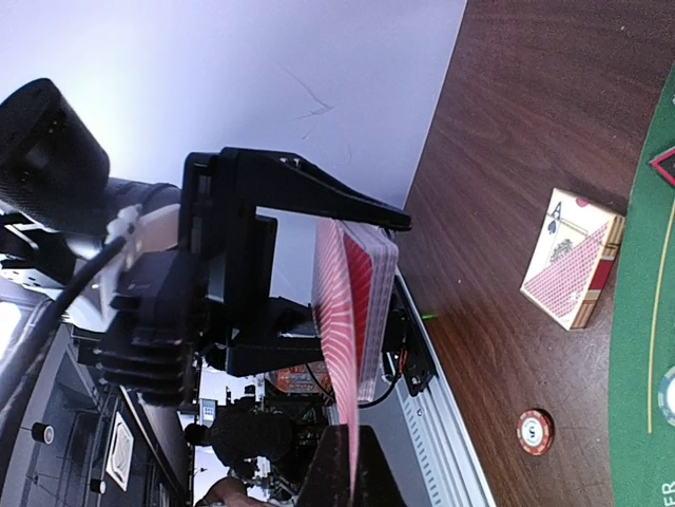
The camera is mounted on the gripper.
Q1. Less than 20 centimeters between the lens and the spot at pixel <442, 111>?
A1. no

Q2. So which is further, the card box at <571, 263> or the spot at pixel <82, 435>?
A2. My answer is the spot at pixel <82, 435>.

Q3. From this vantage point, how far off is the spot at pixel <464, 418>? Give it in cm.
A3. About 36.1 centimeters.

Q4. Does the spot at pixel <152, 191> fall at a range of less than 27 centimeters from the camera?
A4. yes

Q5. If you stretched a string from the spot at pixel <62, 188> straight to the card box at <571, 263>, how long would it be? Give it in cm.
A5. Close to 31.5 centimeters.

